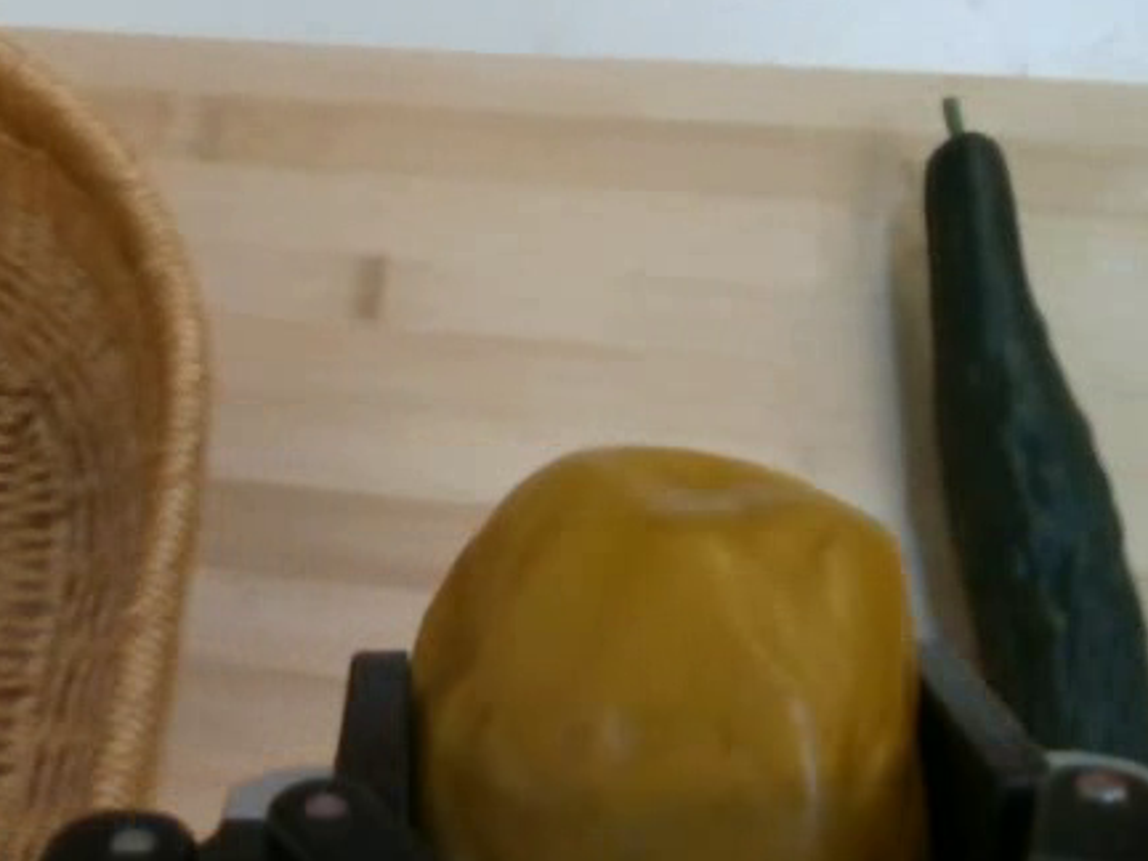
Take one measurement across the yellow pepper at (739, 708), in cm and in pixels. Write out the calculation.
Physical size ≈ 4.9 cm
Endpoints: (418, 725), (914, 699)
Size in pixels = √((914 − 418)² + (725 − 699)²) = 497 px
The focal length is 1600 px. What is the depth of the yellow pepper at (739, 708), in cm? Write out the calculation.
Depth = focal length × physical size ÷ size in pixels = 1600 × 4.9 ÷ 497 = 15.8 cm
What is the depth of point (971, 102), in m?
0.436
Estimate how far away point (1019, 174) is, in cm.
42.0
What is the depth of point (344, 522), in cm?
40.0
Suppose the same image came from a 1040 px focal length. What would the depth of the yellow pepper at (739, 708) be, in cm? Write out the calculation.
Depth = focal length × physical size ÷ size in pixels = 1040 × 4.9 ÷ 497 = 10.3 cm
